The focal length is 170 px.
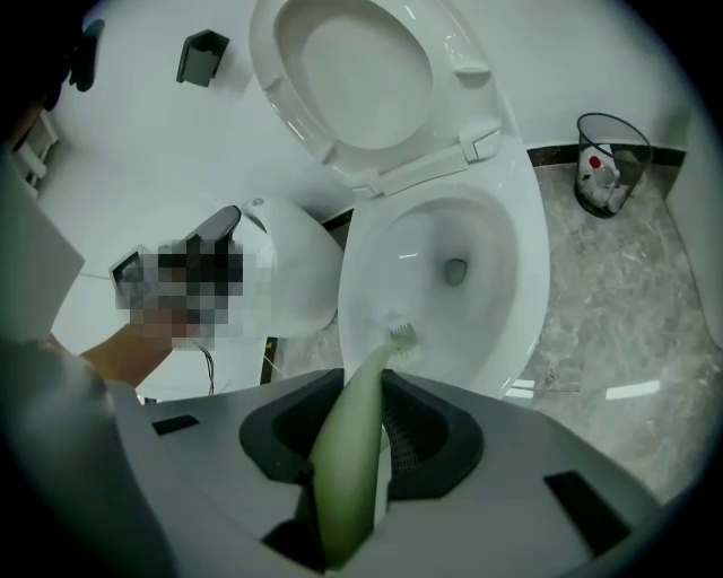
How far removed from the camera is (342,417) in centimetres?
8.2

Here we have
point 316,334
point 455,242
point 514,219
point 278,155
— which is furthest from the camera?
point 316,334

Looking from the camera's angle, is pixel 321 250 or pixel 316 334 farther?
pixel 316 334

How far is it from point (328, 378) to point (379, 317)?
26.2 cm

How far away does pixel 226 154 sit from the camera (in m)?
0.589

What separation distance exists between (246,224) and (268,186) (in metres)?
0.418

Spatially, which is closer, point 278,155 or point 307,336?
point 278,155

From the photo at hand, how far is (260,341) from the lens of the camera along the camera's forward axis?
1248 mm

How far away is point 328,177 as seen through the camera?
2.485ft

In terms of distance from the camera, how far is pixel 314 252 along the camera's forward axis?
745 millimetres

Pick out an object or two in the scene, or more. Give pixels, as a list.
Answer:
- toilet brush (348, 452)

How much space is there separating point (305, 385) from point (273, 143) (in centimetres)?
92.0

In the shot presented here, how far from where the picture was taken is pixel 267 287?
62.0 cm

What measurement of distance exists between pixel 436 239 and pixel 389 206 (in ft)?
0.524

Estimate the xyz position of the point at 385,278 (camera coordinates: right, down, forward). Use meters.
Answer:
(0.051, -0.023, 0.373)

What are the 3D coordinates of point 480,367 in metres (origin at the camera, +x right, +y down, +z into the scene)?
(0.136, 0.091, 0.164)

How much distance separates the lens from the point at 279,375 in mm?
1160

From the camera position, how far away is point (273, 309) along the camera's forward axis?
64.7cm
